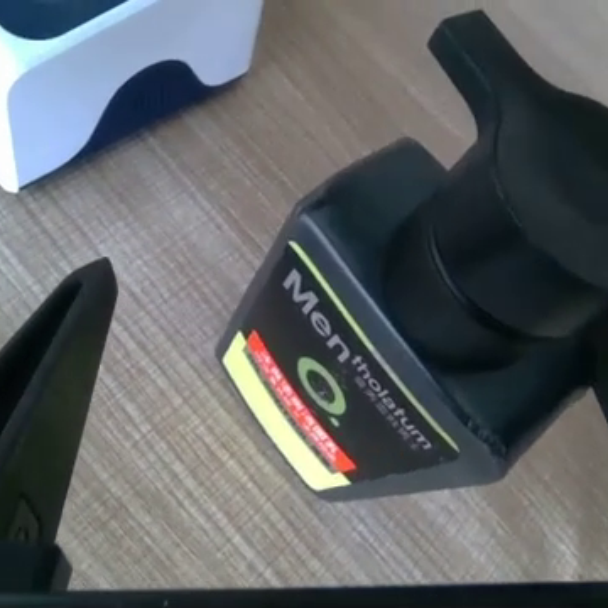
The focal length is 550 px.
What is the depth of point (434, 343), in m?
0.098
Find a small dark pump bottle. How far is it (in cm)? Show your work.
Position in the image: (402, 352)
Opposite edges: (322, 188), (578, 391)
Size in the image = √((578 − 322)² + (391 − 188)²) = 327 px
Physical size ≈ 6.3 cm
Distance from the camera = focal length × physical size / size in the image = 550 × 6.3 / 327 = 10.6 cm
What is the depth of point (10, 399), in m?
0.084
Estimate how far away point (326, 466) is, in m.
0.154
